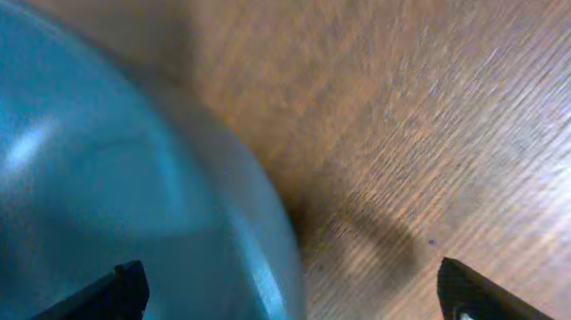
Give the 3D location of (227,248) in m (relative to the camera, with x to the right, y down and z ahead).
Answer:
(-0.023, 0.035, 0.125)

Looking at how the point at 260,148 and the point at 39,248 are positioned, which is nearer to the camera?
the point at 260,148

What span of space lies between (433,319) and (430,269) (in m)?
0.019

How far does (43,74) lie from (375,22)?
0.130m

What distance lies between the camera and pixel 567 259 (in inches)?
3.94

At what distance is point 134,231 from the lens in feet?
0.442

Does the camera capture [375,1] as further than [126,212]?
No

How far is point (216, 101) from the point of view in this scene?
12.3 centimetres

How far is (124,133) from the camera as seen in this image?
0.127 metres

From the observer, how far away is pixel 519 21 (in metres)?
0.094

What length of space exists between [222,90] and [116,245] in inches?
3.25

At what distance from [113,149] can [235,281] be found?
0.239ft

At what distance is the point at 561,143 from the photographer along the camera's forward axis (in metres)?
0.096

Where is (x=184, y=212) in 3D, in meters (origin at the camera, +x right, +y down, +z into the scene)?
(-0.040, 0.021, 0.127)

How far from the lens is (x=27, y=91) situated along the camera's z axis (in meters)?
0.131

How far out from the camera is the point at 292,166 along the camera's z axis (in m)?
0.118

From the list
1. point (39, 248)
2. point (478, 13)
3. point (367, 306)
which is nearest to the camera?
point (478, 13)
